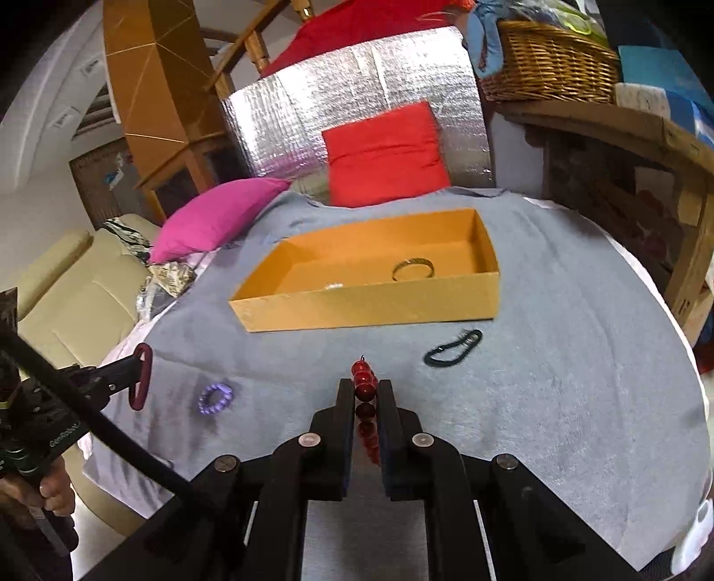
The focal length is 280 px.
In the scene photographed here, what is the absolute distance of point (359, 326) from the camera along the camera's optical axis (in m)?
0.344

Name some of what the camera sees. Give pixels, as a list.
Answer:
- red bead bracelet [364,380]

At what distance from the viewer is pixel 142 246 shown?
0.824m

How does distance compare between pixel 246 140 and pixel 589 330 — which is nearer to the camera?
pixel 589 330

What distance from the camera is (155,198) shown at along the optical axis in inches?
36.31

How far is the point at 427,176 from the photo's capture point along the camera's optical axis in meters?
0.757

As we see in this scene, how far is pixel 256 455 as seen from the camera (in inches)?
9.44

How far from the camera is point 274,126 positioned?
2.880 feet

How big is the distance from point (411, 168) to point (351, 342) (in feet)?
2.228

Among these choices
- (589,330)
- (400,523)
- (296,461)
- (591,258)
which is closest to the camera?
(296,461)

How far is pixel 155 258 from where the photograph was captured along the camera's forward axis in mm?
698

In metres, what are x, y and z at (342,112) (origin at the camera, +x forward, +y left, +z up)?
(0.821, 0.072, 0.755)

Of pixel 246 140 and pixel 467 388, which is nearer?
pixel 467 388

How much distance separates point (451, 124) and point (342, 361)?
93.6 cm

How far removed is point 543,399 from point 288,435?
24.9 cm

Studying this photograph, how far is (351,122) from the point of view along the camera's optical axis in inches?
33.15

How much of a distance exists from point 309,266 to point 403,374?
1.074ft

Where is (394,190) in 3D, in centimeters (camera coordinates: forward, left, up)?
(78.0, -10.1, 38.2)
